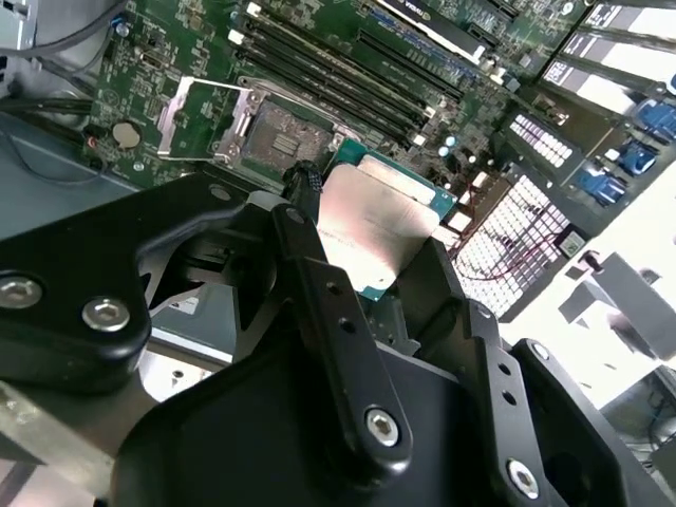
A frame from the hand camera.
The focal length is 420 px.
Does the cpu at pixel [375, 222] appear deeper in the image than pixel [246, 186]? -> Nope
